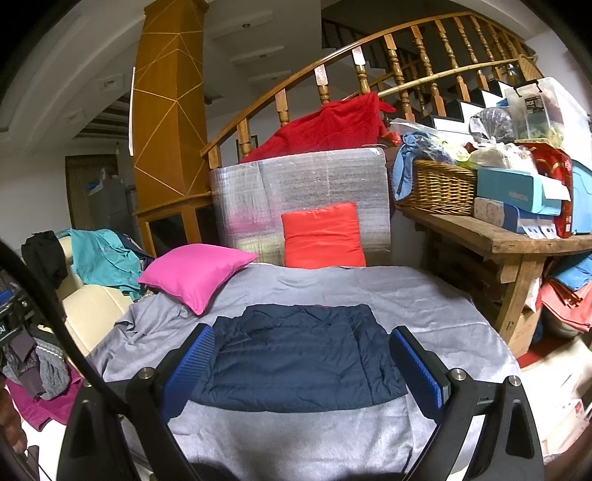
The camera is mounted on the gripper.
I need to know which is nearer the camera, the jacket @ <303, 355> or point <443, 184>. -> jacket @ <303, 355>
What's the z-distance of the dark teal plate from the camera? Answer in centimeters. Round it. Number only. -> not in the image
Is the wicker basket less than 30 cm out from the lens? Return a boolean. -> false
At which pixel can you see a grey cloth, and how far away, in centimeters? -> <437, 318>, 57 cm
